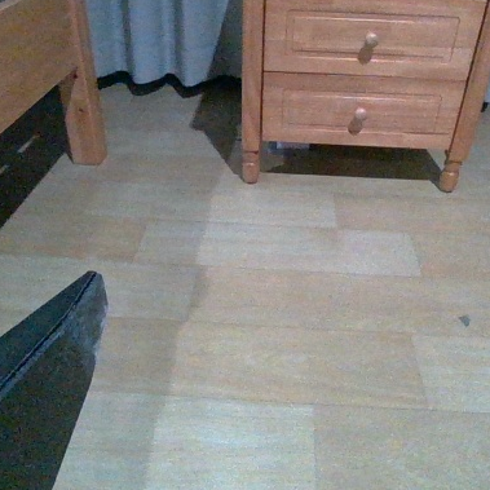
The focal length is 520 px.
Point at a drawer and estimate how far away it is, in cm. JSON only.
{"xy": [410, 36], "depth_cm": 88.7}
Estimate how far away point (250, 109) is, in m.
0.964
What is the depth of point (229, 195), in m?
1.046
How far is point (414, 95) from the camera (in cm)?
94.0
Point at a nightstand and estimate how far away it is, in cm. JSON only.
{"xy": [375, 10], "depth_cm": 86.9}
